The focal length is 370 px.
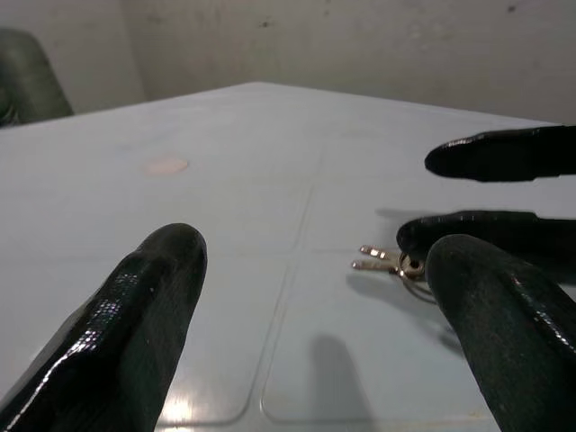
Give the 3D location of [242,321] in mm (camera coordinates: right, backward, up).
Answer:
(-25, -189, -56)

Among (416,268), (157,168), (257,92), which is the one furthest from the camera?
(257,92)

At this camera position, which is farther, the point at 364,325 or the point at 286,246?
the point at 286,246

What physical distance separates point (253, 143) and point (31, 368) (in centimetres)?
40.2

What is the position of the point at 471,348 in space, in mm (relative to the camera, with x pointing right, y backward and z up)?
(42, -83, -31)

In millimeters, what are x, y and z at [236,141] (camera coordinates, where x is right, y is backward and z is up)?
(-68, -455, 90)

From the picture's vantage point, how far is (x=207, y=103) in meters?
0.730

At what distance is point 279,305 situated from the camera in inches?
7.77

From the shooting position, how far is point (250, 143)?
444 mm

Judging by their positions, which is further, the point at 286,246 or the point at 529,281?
the point at 286,246

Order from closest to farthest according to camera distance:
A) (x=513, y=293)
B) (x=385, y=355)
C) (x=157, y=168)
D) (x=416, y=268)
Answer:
(x=513, y=293) → (x=385, y=355) → (x=416, y=268) → (x=157, y=168)

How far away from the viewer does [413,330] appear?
175 mm

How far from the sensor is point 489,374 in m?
0.076

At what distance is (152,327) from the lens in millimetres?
67

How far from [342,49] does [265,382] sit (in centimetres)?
82.4

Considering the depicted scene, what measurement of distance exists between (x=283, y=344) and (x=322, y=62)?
0.809 meters

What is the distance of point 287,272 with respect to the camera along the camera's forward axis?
0.222 metres

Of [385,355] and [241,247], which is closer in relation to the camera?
[385,355]

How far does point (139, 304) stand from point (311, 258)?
0.568 ft

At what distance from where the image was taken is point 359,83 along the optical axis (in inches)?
33.06

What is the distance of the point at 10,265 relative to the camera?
248 millimetres

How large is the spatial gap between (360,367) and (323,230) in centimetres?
11.4

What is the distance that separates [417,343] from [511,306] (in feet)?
0.362
